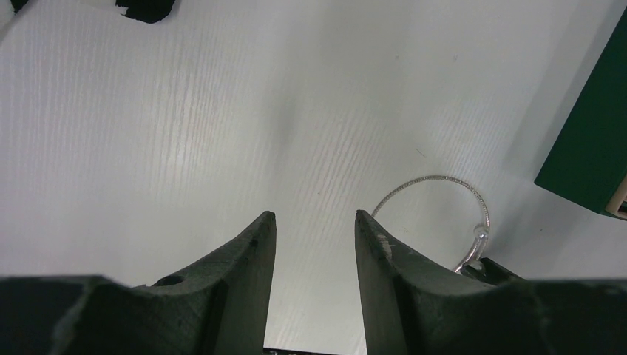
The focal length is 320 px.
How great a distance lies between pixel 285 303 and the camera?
275mm

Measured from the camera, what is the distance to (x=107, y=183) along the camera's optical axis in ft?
0.709

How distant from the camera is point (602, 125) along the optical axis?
8.98 inches

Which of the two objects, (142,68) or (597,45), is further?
(597,45)

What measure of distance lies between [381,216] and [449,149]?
0.243ft

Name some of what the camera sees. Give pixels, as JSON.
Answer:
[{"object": "bangle", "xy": [432, 179]}]

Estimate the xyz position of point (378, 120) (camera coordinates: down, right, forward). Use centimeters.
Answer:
(-4.2, 4.4, 23.1)

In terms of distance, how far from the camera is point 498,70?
0.232 metres

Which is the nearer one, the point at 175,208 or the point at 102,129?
the point at 102,129

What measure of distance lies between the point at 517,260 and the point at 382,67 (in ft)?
0.744

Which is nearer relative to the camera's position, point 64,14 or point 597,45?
point 64,14

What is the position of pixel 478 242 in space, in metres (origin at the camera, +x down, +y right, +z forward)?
(0.058, 0.144, 0.286)

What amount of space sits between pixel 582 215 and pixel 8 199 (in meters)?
0.458

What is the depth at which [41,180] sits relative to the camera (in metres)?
0.209

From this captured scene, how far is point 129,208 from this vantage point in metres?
0.225

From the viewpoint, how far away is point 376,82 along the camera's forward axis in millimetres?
221

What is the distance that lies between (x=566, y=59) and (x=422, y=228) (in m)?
0.167

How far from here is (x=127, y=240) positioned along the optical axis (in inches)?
9.17
